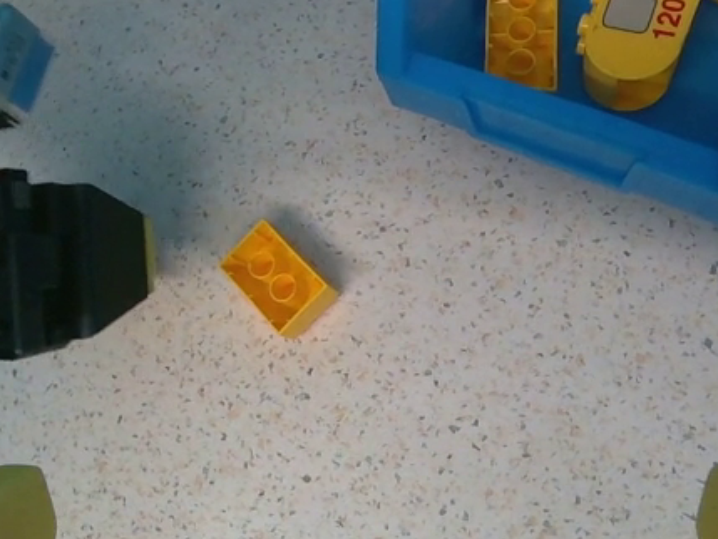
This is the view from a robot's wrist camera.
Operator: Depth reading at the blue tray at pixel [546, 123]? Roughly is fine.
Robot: 250 mm
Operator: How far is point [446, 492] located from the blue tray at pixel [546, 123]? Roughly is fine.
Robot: 159 mm
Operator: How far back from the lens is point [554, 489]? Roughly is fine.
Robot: 270 mm
